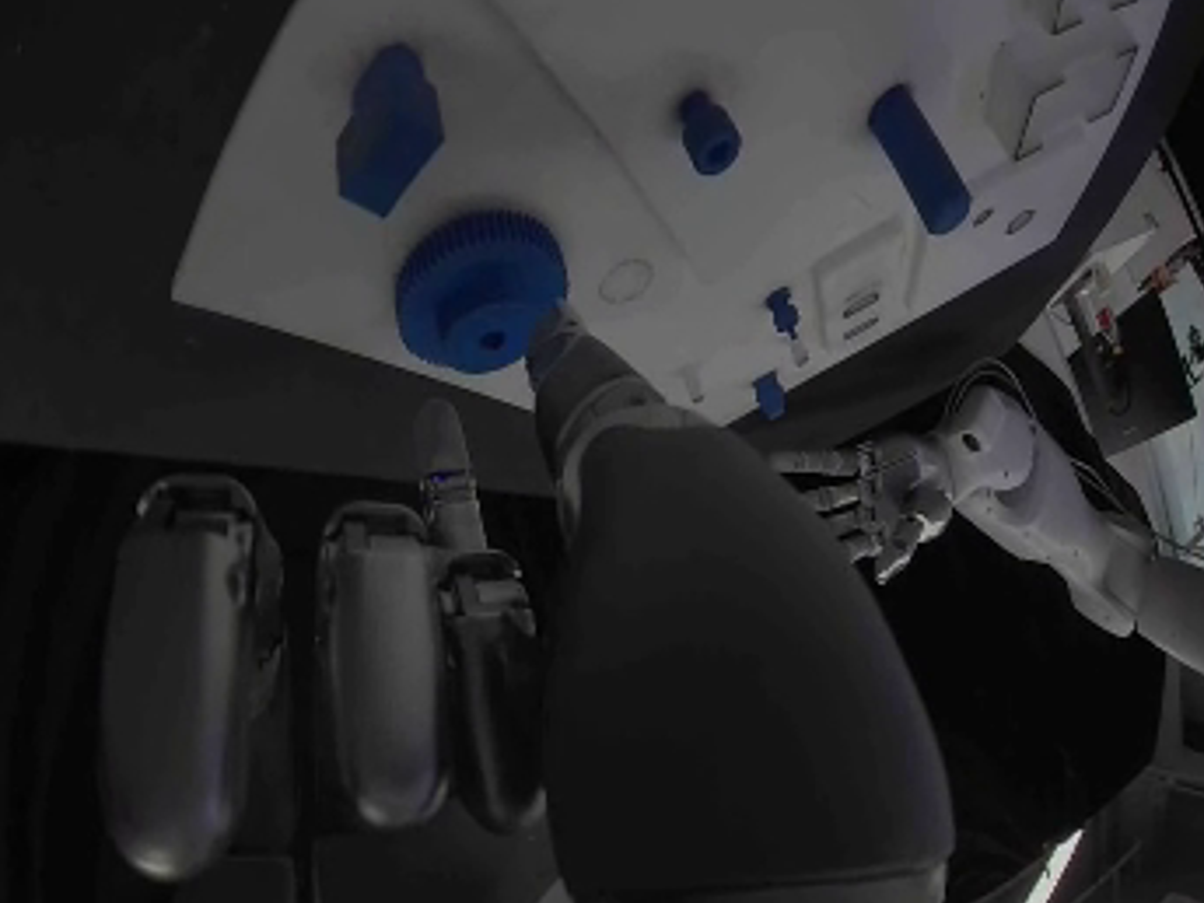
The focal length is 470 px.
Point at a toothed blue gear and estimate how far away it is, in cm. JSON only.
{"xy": [474, 295], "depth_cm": 13.9}
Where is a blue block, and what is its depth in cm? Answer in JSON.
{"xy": [390, 134], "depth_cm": 7.7}
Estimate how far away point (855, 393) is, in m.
0.443
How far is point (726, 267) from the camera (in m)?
0.171
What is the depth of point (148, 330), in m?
0.123
